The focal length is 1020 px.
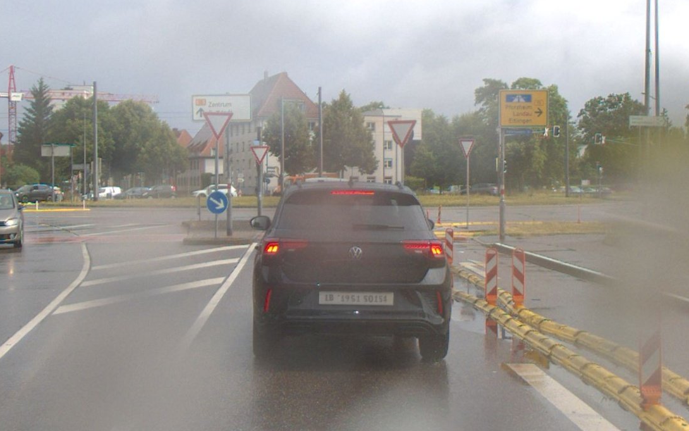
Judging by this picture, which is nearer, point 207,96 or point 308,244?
point 308,244

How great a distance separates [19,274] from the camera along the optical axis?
92.6 ft

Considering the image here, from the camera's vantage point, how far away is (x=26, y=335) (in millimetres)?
10723

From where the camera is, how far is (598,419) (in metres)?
7.02

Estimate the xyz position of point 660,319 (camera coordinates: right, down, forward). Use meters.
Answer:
(2.16, 0.67, 7.02)

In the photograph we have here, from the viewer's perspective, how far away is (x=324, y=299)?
28.0ft

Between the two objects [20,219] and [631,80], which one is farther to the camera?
[631,80]

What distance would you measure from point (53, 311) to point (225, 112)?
1876cm

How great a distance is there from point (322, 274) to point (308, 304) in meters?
0.27

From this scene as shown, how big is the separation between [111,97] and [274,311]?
907 inches

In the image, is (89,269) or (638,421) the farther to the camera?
(89,269)

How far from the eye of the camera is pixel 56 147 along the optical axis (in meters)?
73.0

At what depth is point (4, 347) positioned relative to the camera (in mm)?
10012

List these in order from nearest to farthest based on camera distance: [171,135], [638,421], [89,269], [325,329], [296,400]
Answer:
[638,421], [296,400], [325,329], [89,269], [171,135]

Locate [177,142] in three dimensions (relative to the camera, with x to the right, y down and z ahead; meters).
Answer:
(-5.06, -2.10, 30.89)

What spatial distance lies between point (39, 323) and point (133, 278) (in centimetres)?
560

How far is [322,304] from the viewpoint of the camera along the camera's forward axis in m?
8.54

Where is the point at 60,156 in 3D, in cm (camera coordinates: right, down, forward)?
(-2041, -401, 7305)

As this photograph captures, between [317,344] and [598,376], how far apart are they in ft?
7.91

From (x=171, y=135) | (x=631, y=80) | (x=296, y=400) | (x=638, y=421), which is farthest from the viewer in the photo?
(x=631, y=80)

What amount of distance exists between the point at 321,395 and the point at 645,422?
105 inches

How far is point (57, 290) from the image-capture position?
15642mm

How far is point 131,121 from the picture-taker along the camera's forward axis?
3065 cm
